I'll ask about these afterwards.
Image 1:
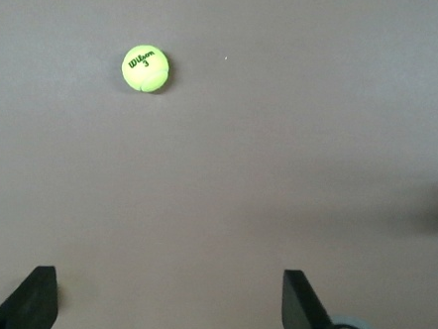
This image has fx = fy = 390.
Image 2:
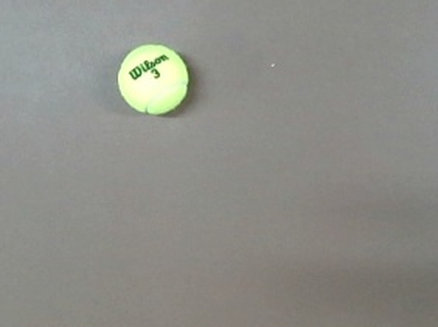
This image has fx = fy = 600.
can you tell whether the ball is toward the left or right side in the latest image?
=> Left.
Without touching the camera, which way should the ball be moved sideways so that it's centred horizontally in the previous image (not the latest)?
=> Right.
